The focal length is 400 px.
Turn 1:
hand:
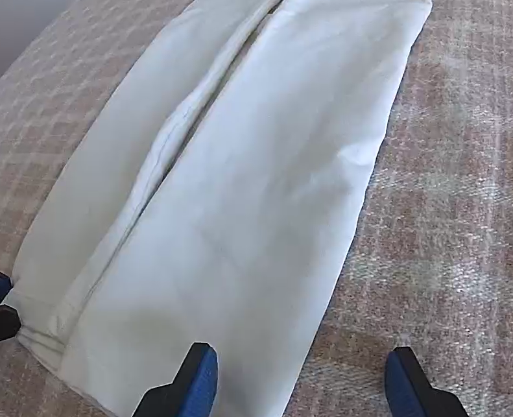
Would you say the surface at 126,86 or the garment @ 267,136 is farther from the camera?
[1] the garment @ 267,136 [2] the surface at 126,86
2
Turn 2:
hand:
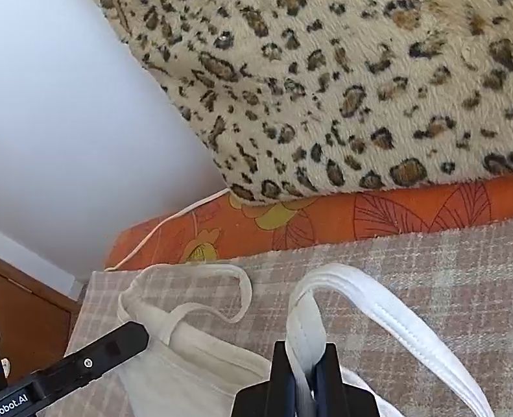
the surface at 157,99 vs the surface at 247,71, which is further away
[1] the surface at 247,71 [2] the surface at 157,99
2
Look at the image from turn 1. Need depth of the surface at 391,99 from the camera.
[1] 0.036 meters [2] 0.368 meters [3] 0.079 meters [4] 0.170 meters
4
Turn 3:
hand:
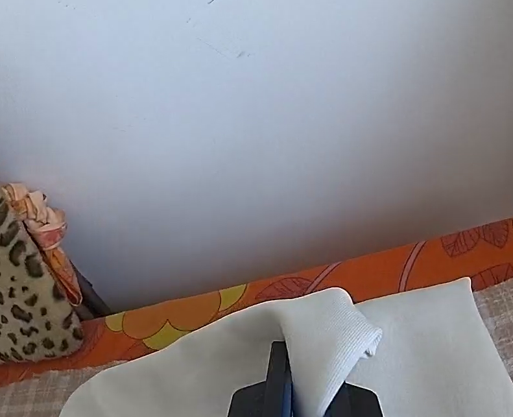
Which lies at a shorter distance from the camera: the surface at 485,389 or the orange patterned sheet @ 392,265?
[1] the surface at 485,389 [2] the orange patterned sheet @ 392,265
1
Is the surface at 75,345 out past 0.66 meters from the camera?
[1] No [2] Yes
1
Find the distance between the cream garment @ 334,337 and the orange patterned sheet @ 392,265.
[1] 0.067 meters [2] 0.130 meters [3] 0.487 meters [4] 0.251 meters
4
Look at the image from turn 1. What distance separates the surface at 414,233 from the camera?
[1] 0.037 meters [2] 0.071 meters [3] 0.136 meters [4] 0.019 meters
3
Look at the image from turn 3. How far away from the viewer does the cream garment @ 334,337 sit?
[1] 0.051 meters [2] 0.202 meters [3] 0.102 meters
3
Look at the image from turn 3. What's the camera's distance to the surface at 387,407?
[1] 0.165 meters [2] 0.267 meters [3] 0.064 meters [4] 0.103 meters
1
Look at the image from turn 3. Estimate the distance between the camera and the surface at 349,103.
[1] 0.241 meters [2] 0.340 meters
2
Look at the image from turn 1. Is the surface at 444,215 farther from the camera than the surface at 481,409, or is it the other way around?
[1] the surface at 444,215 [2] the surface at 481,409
1
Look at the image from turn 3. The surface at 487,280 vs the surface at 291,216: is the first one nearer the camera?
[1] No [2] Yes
2
